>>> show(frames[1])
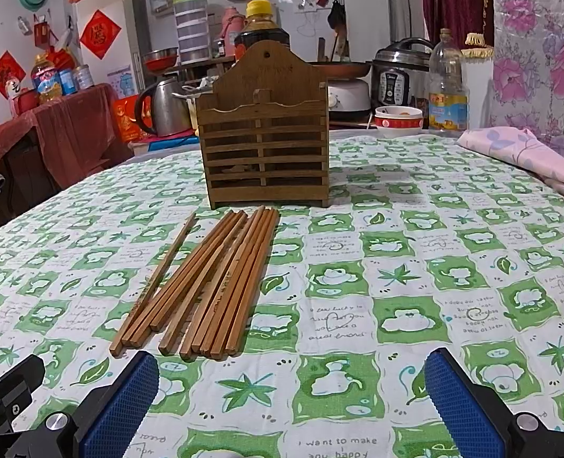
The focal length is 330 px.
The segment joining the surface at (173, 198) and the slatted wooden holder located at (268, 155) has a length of 0.160 metres.
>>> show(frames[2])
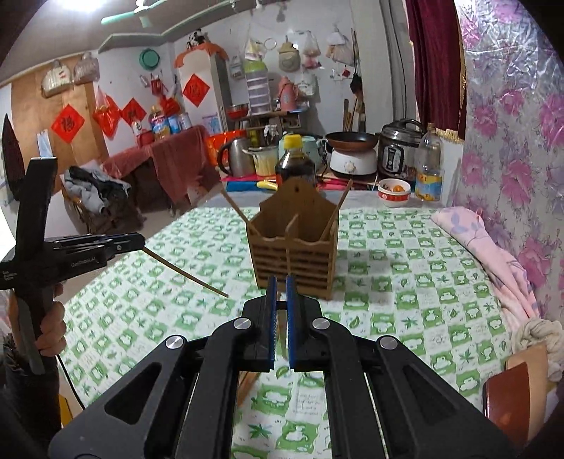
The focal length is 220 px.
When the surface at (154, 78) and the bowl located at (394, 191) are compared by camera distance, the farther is the surface at (154, 78).
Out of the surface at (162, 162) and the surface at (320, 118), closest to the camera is the surface at (162, 162).
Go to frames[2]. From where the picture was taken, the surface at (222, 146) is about 1.131 metres away.
